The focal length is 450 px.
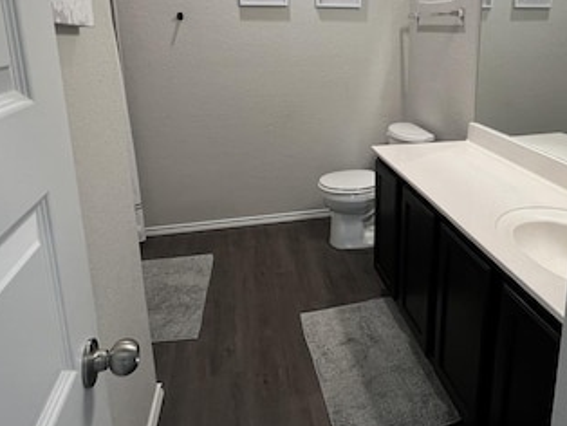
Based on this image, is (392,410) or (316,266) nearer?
(392,410)

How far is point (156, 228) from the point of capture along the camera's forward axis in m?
3.25

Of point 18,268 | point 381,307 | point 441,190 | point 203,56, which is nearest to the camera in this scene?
point 18,268

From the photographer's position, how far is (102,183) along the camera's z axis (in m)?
1.28

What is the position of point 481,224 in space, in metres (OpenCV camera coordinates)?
(0.65, 0.03, 1.41)

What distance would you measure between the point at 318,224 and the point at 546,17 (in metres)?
2.02

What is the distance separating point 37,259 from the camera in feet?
2.09

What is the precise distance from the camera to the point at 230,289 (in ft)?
8.62

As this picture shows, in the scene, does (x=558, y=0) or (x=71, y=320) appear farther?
(x=558, y=0)

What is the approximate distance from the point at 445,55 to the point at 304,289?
1.51 m

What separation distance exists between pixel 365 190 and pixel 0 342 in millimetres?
2245

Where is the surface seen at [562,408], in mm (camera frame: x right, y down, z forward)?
(525, 357, 855)

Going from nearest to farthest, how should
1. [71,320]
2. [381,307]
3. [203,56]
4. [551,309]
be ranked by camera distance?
[71,320]
[551,309]
[381,307]
[203,56]

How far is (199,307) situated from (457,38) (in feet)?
6.33

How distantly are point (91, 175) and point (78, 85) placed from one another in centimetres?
22

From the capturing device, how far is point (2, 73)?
1.82 ft

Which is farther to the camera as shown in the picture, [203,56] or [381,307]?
[203,56]

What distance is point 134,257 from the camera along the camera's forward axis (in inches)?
64.0

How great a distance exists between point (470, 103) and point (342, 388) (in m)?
1.45

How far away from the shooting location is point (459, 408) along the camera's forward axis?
1.62m

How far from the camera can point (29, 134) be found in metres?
0.60

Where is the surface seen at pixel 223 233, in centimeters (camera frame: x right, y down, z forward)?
(-37, 10, 323)

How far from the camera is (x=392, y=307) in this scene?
7.69 feet
